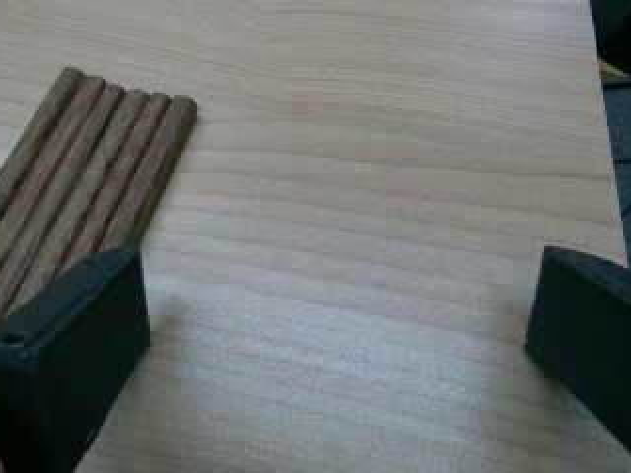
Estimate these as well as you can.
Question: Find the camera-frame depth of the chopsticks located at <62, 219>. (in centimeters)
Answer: 10.4

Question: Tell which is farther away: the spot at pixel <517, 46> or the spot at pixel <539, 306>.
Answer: spot at pixel <517, 46>

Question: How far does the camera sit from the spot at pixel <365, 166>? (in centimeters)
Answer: 12.2

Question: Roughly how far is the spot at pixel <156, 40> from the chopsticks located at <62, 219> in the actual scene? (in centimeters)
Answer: 7.6

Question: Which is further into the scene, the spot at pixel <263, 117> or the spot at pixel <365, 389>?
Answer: spot at pixel <263, 117>

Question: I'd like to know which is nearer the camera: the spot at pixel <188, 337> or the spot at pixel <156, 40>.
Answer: spot at pixel <188, 337>

